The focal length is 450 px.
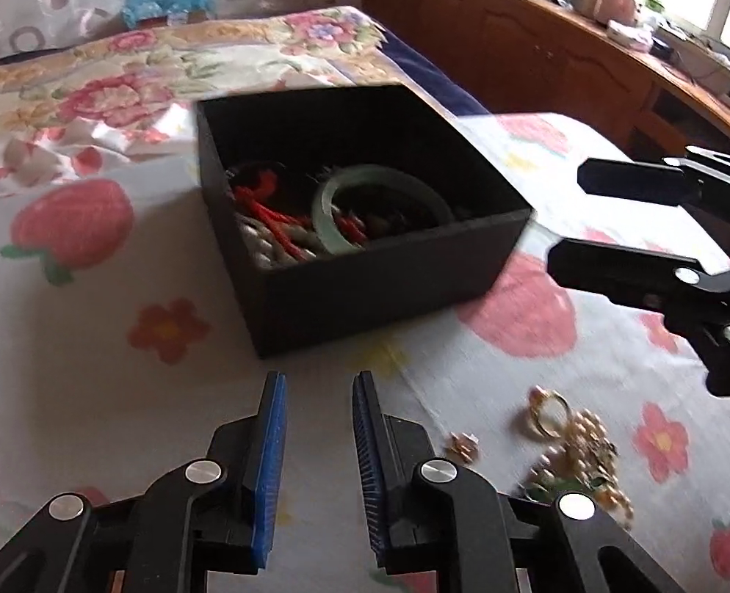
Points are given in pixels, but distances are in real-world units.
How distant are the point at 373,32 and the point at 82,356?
4.239 ft

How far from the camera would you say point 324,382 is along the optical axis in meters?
0.18

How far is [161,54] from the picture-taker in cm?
95.5

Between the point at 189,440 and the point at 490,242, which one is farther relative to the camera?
the point at 490,242

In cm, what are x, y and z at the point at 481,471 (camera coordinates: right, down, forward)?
(4.8, 7.0, 16.9)

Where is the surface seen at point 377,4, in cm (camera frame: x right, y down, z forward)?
(9.3, -139.4, 184.8)

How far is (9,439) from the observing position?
132mm

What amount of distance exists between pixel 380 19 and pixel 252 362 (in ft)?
7.12

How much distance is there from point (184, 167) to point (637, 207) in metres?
0.35

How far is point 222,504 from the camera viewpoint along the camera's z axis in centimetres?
7.3

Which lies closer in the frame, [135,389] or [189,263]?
[135,389]

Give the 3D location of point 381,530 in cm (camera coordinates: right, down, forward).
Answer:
(0.4, 4.1, 7.2)

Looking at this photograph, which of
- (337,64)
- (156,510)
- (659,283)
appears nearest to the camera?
(156,510)

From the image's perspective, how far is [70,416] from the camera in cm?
14.6

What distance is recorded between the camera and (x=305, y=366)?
18.5 cm

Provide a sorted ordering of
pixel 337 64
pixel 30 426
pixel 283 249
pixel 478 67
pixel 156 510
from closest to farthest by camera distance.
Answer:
pixel 156 510
pixel 30 426
pixel 283 249
pixel 337 64
pixel 478 67

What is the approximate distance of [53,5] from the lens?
3.908 feet

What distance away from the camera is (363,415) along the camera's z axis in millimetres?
101

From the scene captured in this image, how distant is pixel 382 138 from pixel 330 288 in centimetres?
14.1

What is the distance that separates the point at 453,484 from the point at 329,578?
0.292ft

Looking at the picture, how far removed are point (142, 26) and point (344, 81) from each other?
3.361ft

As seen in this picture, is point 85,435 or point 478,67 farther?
point 478,67

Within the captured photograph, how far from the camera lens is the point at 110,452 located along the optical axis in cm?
14.3
